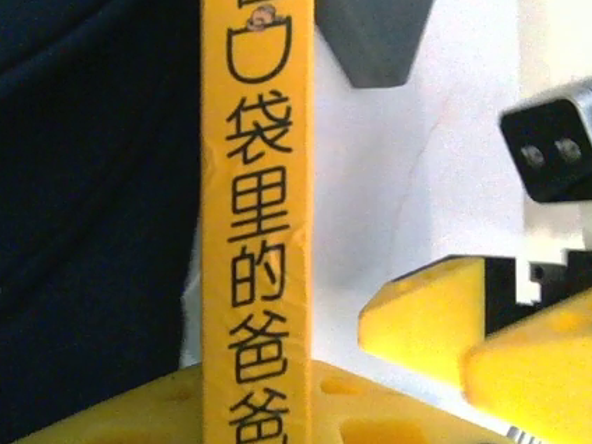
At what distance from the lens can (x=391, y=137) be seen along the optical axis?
0.31 metres

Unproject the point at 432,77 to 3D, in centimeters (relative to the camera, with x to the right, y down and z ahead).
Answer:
(8.8, -9.5, 36.2)

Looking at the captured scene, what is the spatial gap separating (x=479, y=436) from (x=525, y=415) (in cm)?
8.6

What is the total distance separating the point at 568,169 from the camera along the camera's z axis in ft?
0.69

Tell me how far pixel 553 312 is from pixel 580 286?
0.06 m

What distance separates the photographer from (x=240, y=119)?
57 mm

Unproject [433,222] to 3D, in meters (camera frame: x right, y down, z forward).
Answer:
(0.090, 0.000, 0.374)

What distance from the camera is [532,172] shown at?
0.746ft

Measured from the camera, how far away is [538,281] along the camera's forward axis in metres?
0.25

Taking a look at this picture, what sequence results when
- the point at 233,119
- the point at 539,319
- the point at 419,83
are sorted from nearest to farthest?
the point at 233,119, the point at 539,319, the point at 419,83

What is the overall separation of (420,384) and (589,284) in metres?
0.17

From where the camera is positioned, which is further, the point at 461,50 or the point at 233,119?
the point at 461,50

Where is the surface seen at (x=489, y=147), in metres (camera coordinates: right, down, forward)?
(0.163, -0.064, 0.478)

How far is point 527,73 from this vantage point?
0.59 m

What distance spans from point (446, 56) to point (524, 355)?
0.28 m

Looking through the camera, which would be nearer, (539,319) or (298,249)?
(298,249)

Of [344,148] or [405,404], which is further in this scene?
[344,148]

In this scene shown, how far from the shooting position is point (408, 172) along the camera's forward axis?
1.101 feet

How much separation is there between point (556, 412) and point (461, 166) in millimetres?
296

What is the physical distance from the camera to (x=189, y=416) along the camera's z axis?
2.86 inches

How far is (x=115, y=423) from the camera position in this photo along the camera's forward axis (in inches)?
2.80

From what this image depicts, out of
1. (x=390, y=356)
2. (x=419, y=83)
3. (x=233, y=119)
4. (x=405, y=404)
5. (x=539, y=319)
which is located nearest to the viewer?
(x=233, y=119)

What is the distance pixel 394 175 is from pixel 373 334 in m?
0.12
